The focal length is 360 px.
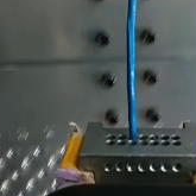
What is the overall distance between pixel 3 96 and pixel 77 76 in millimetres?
54

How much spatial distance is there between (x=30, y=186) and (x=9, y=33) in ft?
0.388

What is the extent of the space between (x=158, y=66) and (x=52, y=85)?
7.3 centimetres

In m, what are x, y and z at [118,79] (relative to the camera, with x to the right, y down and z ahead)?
(0.014, -0.013, 0.244)

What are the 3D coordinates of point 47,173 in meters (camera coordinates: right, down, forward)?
(-0.037, 0.057, 0.277)

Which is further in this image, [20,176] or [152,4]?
[20,176]

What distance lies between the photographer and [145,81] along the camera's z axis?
0.243 m

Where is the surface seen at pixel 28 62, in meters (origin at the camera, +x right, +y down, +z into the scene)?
(-0.046, -0.024, 0.244)

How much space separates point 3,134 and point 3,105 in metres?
0.023

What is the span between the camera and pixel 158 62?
0.237 m

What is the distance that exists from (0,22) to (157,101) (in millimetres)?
115

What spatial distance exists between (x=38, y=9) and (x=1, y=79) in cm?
5.4

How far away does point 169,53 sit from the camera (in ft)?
0.768

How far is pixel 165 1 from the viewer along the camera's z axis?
0.728 ft

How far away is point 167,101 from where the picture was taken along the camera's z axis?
24.7 cm

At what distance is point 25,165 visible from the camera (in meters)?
0.275

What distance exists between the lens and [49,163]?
0.896 ft

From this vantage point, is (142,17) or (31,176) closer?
(142,17)

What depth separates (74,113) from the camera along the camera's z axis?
25.6 centimetres

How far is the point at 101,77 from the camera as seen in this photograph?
0.801 feet
